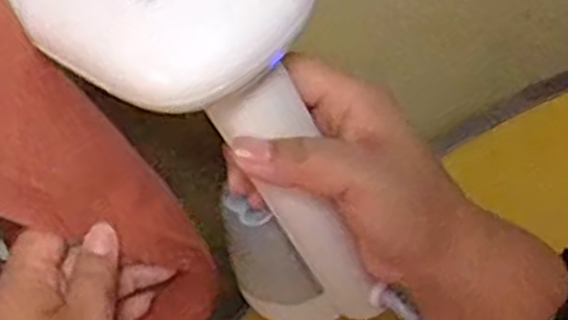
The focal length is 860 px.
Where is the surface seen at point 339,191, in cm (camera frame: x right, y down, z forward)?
(2.4, 1.3, 36.5)

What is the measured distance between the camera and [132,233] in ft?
1.428

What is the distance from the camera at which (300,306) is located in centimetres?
46.9

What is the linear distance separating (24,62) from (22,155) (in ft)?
0.142

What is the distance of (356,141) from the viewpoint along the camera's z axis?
1.239 ft

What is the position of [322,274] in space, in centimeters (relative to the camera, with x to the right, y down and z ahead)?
(2.0, 6.0, 44.8)

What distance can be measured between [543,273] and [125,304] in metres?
0.221

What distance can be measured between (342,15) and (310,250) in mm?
281

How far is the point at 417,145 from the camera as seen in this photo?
0.382m

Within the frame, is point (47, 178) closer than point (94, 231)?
Yes

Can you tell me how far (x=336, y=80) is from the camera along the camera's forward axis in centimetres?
38.9

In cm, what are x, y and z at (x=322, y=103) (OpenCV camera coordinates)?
(1.8, -2.6, 39.0)

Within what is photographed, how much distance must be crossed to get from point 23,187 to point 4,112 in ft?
0.140

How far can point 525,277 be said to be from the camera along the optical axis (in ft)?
1.272

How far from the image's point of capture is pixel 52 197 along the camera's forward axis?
15.77 inches

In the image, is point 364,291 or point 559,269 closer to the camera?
point 559,269

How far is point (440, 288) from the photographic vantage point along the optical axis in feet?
1.264

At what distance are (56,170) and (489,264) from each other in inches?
7.82

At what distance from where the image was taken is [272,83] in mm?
381

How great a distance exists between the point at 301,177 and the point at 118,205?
0.353 feet

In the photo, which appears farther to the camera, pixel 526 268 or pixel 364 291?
pixel 364 291
